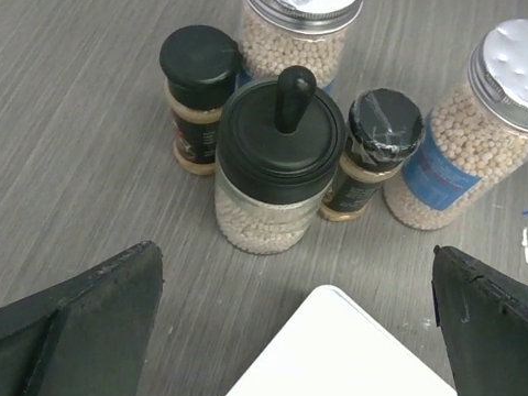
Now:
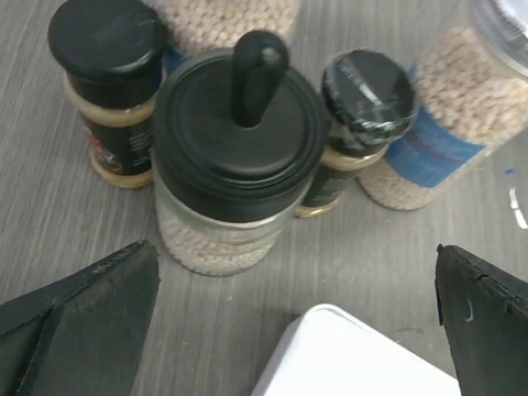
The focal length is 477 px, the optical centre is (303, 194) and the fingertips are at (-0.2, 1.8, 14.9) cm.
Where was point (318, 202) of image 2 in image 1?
[344, 208]
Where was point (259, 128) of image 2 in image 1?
[294, 135]
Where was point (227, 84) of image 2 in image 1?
[273, 100]
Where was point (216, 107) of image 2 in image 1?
[265, 116]
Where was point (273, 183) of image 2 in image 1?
[299, 175]
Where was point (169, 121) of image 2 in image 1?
[231, 121]
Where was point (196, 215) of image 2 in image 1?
[241, 194]
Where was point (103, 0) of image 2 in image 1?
[201, 32]
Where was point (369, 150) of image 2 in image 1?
[381, 166]
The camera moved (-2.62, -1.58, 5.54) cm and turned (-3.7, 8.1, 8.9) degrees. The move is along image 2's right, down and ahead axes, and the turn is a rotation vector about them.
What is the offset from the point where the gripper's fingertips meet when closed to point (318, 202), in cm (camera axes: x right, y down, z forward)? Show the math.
Same point in image 1: (344, 208)
Lens distortion: small
With the camera's turn undone = (344, 208) rotated by (3.7, -8.1, -8.9) degrees = (276, 176)
Shift in x = 276 - 318 = -42 px
Pixels from centre = 276 - 303 = -27 px
Depth = (focal length × move right - pixels from centre × move ahead) / shift = (477 × (-2.62) - (-27) × 5.54) / (-42) = (-1249.74 - (-149.58)) / (-42) = -1100.16 / (-42) = 26.2 cm
Right of the camera = (x - centre x) × depth / focal length = (318 - 303) × 26.2 / 477 = 0.8 cm
Down from the camera = (y - centre y) × depth / focal length = (202 - 194) × 26.2 / 477 = 0.4 cm
Offset = (right, down, depth) - fingertips = (0.8, 0.4, 26.2) - (-0.2, 1.8, 14.9) = (1.0, -1.4, 11.3) cm
Is that point where the fingertips would close? no
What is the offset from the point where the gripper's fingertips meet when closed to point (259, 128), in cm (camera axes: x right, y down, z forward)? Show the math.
Same point in image 1: (294, 135)
Lens distortion: small
With the camera's turn undone = (294, 135) rotated by (3.7, -8.1, -8.9) degrees = (214, 110)
Shift in x = 214 - 259 = -45 px
Pixels from centre = 214 - 303 = -89 px
Depth = (focal length × move right - pixels from centre × move ahead) / shift = (477 × (-2.62) - (-89) × 5.54) / (-45) = (-1249.74 - (-493.06)) / (-45) = -756.68 / (-45) = 16.8 cm
Right of the camera = (x - centre x) × depth / focal length = (259 - 303) × 16.8 / 477 = -1.5 cm
Down from the camera = (y - centre y) × depth / focal length = (128 - 194) × 16.8 / 477 = -2.3 cm
Offset = (right, down, depth) - fingertips = (-1.5, -2.3, 16.8) - (-0.2, 1.8, 14.9) = (-1.3, -4.1, 1.9) cm
Is that point where the fingertips would close? no
